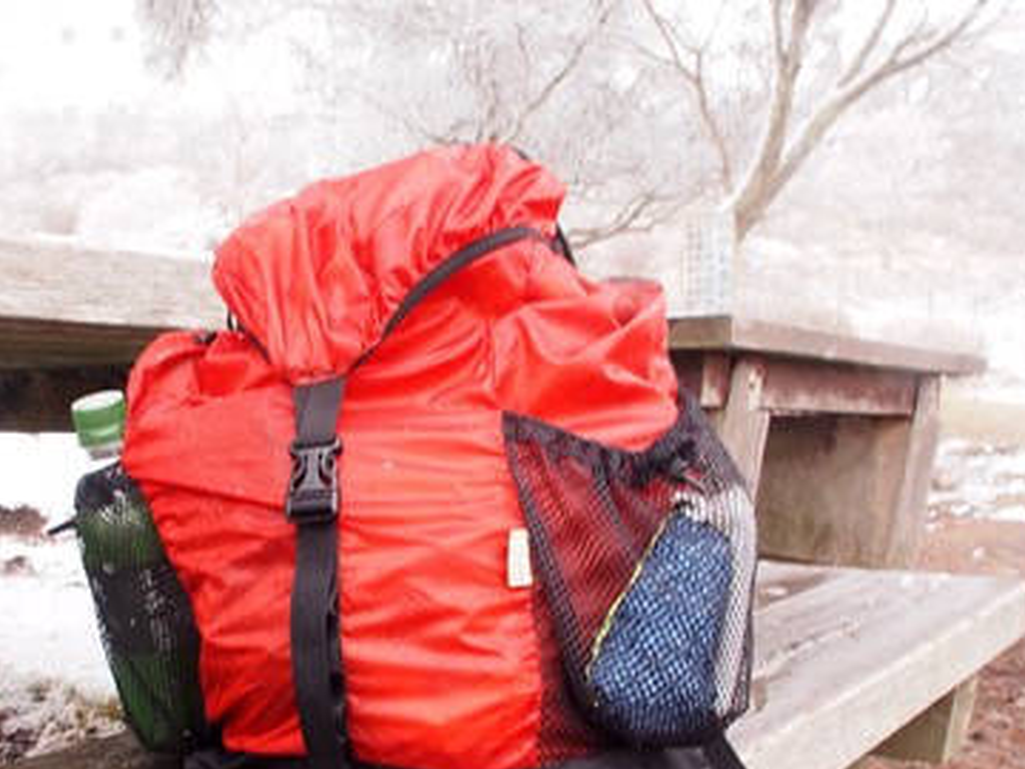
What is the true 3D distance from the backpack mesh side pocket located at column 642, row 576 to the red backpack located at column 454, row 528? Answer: My estimate is 11.3 cm.
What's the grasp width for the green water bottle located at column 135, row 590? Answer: I'd put it at 5.4 cm.
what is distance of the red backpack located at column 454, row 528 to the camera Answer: It's roughly 89.5 cm from the lens.
